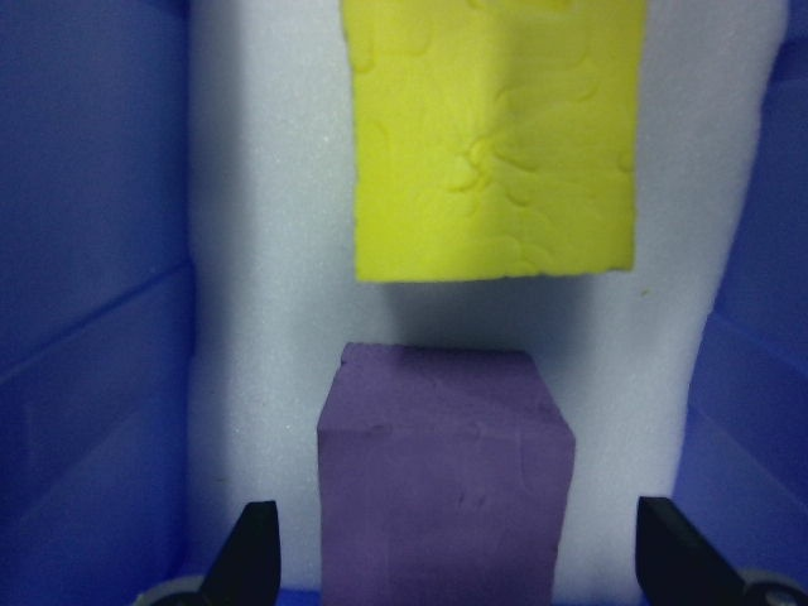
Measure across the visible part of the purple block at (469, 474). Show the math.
True span: about 6.2 cm
Edges: (318, 474), (572, 474)
Span in pixels = 572 - 318 = 254 px
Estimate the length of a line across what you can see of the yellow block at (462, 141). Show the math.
True span: about 5.7 cm
Edges: (355, 141), (635, 141)
Span in pixels = 635 - 355 = 280 px
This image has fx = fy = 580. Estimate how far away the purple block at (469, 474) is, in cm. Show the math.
Depth = focal length * true span / span in pixels = 580 * 6.2 / 254 = 14.2 cm
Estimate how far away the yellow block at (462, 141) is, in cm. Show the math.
Depth = focal length * true span / span in pixels = 580 * 5.7 / 280 = 11.8 cm
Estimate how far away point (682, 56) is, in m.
0.171
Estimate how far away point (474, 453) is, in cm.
14.0
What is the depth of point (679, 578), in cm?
11.2
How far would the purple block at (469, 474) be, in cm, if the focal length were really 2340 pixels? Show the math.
Depth = focal length * true span / span in pixels = 2340 * 6.2 / 254 = 57.1 cm
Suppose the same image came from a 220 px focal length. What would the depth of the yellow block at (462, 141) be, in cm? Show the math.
Depth = focal length * true span / span in pixels = 220 * 5.7 / 280 = 4.5 cm
